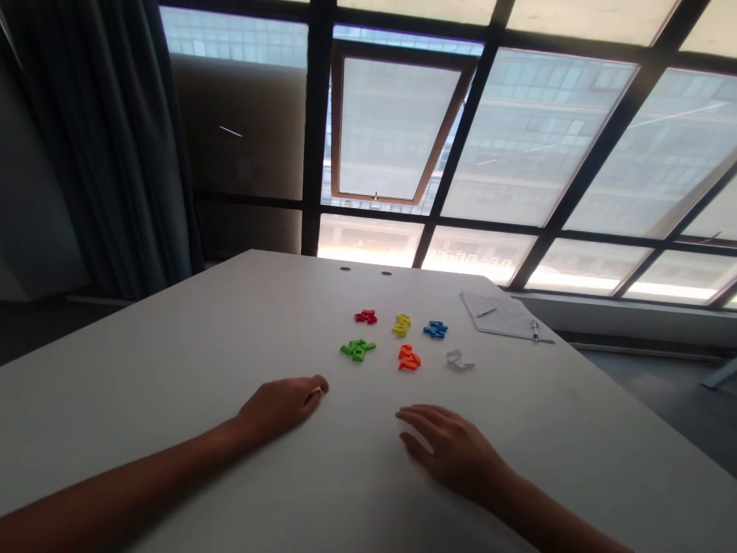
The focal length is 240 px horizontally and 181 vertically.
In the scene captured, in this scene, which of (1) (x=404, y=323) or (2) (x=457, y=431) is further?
(1) (x=404, y=323)

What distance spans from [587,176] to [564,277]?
1.035 meters

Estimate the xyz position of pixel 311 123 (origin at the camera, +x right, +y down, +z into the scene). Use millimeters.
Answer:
(-322, -1141, 1331)

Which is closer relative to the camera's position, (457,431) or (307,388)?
(457,431)

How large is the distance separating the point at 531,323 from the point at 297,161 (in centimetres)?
164.9

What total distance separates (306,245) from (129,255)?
1.161m

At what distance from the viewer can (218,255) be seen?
1.856 metres

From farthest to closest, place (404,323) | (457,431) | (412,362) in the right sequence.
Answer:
(404,323), (412,362), (457,431)

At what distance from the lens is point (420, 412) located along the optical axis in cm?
35.4

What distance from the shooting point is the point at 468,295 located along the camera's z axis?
0.964 m

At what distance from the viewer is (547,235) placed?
174.9 cm

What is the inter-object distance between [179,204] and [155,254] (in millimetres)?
501

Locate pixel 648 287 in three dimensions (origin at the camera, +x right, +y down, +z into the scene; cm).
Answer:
(231.4, 11.8, 206.7)

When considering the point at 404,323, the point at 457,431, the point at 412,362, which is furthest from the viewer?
the point at 404,323

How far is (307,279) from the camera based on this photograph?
2.973ft

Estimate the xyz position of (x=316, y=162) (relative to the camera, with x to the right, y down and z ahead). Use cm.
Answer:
(-31.5, -91.1, 143.2)

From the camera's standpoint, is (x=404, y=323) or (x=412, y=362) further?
(x=404, y=323)

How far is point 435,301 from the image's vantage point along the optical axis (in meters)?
0.870

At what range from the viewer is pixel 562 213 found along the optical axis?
1646 mm

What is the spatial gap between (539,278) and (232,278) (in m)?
2.177

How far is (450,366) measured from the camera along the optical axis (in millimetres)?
547

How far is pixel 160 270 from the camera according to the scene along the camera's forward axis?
1663mm

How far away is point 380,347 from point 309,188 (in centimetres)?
143.9
